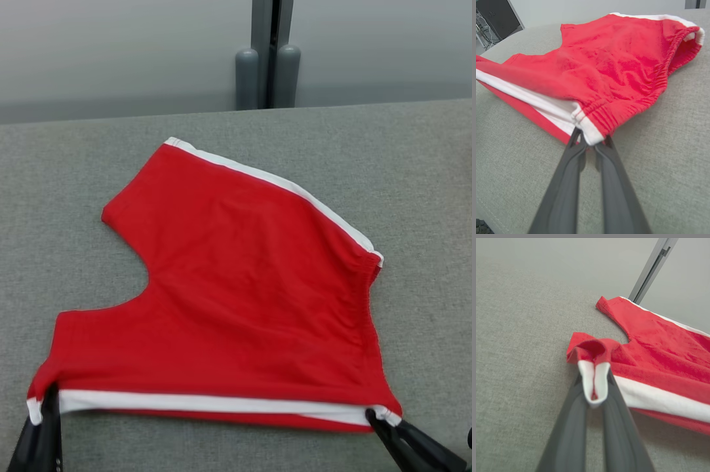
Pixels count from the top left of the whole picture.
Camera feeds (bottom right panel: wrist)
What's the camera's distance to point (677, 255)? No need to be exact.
Around 57 centimeters.
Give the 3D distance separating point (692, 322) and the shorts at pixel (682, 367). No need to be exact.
Around 71 centimeters.
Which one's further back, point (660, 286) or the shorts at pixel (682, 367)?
Point (660, 286).
